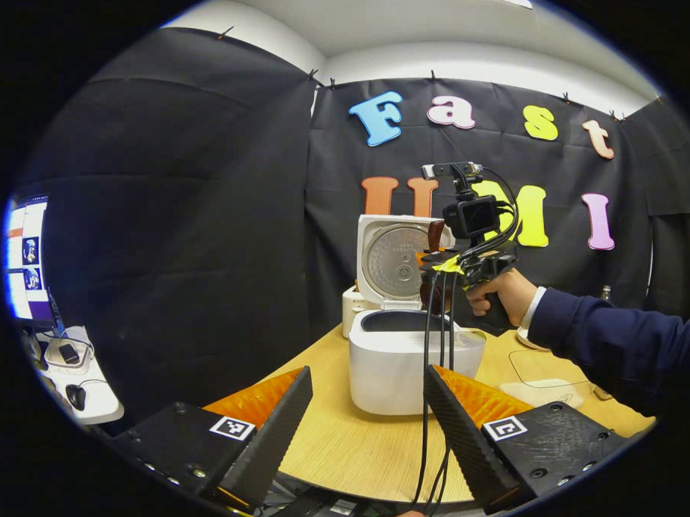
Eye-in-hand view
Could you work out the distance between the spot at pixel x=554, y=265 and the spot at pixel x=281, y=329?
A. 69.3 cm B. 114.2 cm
B
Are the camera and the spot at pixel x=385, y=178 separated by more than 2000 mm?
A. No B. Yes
A
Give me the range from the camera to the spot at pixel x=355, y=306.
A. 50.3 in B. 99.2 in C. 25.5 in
C
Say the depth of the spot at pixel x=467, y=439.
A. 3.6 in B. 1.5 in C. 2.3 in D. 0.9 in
C
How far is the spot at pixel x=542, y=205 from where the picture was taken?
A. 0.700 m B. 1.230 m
A
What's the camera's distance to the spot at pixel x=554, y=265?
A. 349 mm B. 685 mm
B
